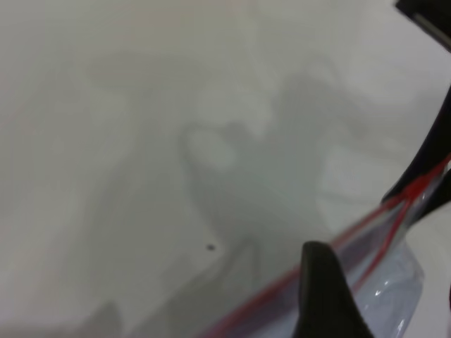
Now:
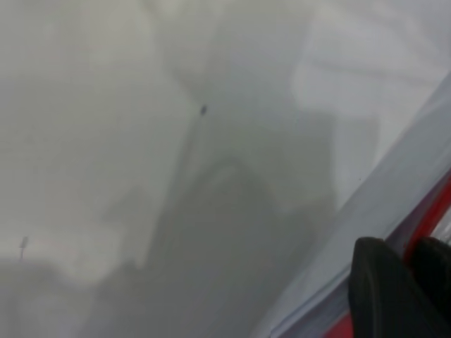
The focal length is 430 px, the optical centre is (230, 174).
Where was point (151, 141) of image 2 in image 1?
[145, 291]
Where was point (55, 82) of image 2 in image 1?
[62, 241]
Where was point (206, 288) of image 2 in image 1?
out of view
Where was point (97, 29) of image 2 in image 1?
[105, 191]
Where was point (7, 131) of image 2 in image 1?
[13, 289]
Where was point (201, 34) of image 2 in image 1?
[200, 188]
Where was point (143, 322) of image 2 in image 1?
out of view
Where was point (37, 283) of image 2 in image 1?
out of view
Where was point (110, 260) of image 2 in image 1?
out of view
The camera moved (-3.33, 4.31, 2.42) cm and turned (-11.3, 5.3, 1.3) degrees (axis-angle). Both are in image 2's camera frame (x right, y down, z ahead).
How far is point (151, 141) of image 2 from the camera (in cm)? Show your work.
Match in image 1: (145, 291)
Lens distortion: small
Corrected for the turn = (145, 291) rotated by (11.3, -5.3, -1.3) degrees = (108, 207)
Parallax in y = 207 - 141 = 66 px
Pixels from centre = 207 - 174 = 33 px
Depth = (focal length * move down - pixels from centre * move ahead) / parallax = (430 * 4.31 - 33 * 2.42) / 66 = (1853.3 - 79.86) / 66 = 1773.44 / 66 = 26.9 cm
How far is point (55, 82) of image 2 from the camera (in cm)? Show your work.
Match in image 1: (62, 241)
Lens distortion: small
Corrected for the turn = (62, 241) rotated by (11.3, -5.3, -1.3) degrees = (17, 161)
Parallax in y = 161 - 82 = 79 px
Pixels from centre = 161 - 174 = -13 px
Depth = (focal length * move down - pixels from centre * move ahead) / parallax = (430 * 4.31 - (-13) * 2.42) / 79 = (1853.3 - (-31.46)) / 79 = 1884.76 / 79 = 23.9 cm
